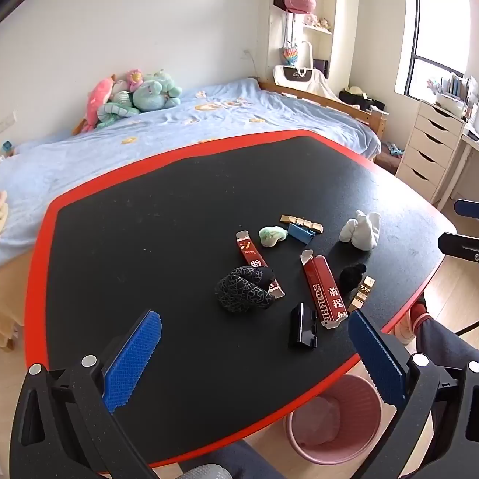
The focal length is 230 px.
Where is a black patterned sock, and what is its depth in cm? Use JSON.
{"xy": [245, 289], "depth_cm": 18.4}
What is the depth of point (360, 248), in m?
0.269
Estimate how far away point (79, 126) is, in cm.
91.8
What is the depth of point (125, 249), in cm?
26.4
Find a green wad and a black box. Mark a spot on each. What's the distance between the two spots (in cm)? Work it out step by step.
Green wad: pixel (272, 236), depth ≈ 26.6 cm
Black box: pixel (304, 326), depth ≈ 19.6 cm
Difference in the image plane ≈ 8.9 cm
Depth difference = 26.6 − 19.6 = 7.0 cm
Total distance = √(difference in the image plane² + depth difference²) = √(8.9² + 7.0²) = 11.3 cm
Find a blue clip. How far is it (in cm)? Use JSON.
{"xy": [300, 232], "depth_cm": 28.2}
